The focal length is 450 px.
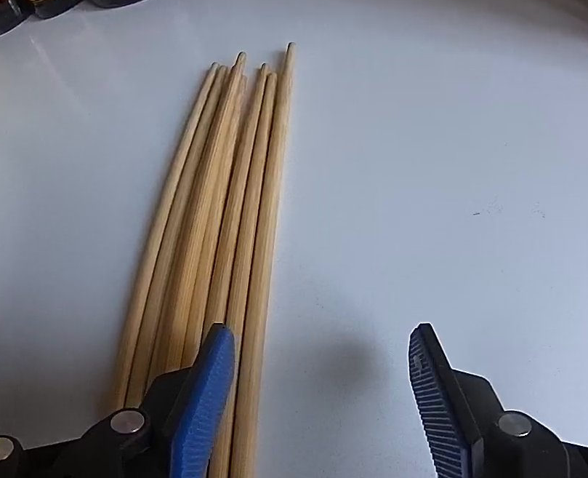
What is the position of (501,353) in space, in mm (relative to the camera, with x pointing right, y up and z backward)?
(67, -37, -130)

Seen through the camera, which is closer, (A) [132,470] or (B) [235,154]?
(A) [132,470]

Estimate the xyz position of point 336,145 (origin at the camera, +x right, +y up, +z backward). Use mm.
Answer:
(17, 39, -184)

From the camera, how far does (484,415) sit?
8.0 cm

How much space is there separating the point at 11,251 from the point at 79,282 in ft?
0.174

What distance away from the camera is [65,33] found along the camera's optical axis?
29.8cm

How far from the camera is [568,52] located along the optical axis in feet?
0.642

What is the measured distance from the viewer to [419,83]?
197 mm

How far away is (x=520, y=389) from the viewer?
0.401 ft

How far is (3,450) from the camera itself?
65 millimetres

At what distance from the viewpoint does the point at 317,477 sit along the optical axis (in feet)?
0.396

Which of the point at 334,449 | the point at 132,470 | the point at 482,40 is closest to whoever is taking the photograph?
the point at 132,470

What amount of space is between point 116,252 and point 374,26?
178 millimetres

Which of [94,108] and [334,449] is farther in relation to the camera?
[94,108]

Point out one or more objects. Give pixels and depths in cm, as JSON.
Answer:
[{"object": "glossy white countertop", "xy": [537, 190], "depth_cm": 15.7}]

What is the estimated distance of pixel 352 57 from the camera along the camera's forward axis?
0.702 ft

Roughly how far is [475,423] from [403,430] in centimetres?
5.3
